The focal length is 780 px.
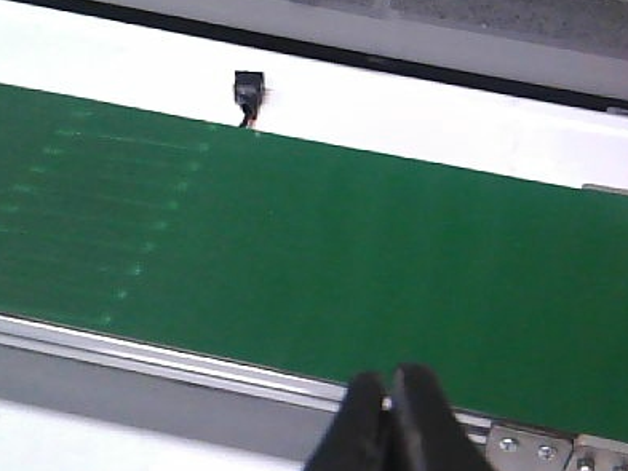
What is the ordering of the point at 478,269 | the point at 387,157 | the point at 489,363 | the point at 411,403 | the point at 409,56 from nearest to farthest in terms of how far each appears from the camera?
the point at 411,403
the point at 489,363
the point at 478,269
the point at 387,157
the point at 409,56

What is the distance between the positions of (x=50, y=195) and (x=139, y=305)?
0.287 feet

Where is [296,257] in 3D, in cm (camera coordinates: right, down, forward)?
(-0.8, 1.1, 37.6)

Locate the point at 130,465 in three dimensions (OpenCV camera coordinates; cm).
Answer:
(-8.5, 10.7, 38.2)

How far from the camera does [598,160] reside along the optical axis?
529 mm

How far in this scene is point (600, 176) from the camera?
0.518 meters

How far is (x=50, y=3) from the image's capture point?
65.9 cm

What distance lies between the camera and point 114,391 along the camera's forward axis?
1.236 feet

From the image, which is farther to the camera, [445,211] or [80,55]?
[80,55]

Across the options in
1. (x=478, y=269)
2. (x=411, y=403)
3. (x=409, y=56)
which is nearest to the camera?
(x=411, y=403)

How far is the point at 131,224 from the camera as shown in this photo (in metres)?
0.390

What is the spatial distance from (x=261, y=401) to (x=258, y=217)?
0.094 metres

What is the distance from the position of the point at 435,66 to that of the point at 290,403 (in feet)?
1.105

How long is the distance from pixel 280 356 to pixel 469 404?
0.081m

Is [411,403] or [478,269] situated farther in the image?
[478,269]

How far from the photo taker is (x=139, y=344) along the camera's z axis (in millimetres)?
344

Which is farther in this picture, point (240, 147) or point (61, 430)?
point (240, 147)

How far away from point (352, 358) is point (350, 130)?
0.248 metres

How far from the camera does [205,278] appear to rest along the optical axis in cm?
36.7

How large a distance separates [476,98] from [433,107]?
36 mm

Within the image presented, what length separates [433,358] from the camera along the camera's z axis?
337 millimetres

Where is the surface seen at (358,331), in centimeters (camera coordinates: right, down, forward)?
(2.0, 4.2, 34.6)

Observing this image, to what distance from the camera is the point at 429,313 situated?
353 millimetres
